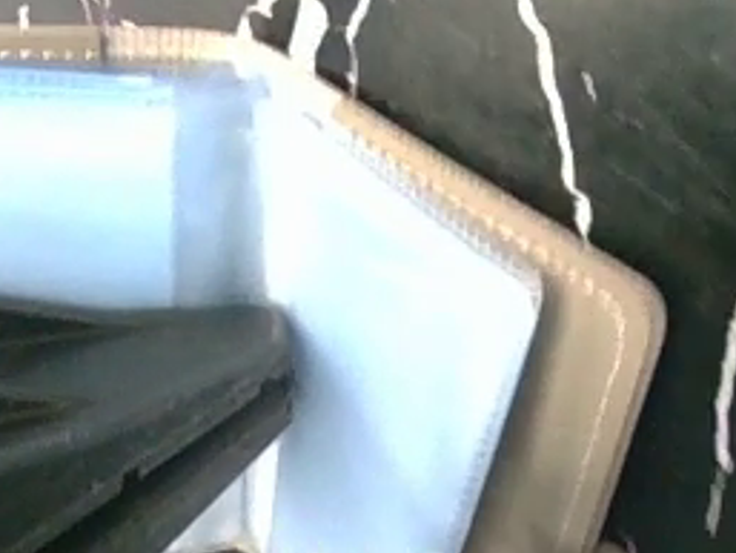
How far from the camera would you say point (382, 116) is, in cm? Round it.
18 centimeters.
please estimate depth for point (714, 322)
Use cm. Round it.
14 centimeters.
Need depth of point (433, 499) from the camera. Use cm. Round it.
18 centimeters.
